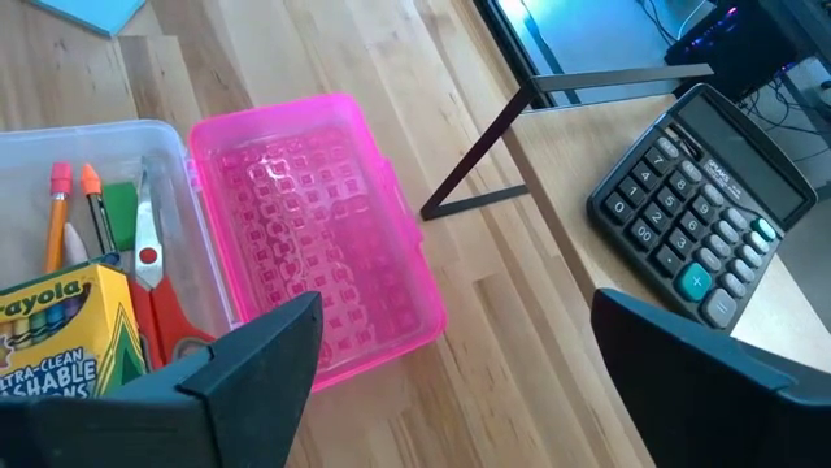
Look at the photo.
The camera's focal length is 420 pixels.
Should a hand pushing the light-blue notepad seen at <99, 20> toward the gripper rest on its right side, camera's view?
No

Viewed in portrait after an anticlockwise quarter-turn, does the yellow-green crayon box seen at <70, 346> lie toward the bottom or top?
Bottom

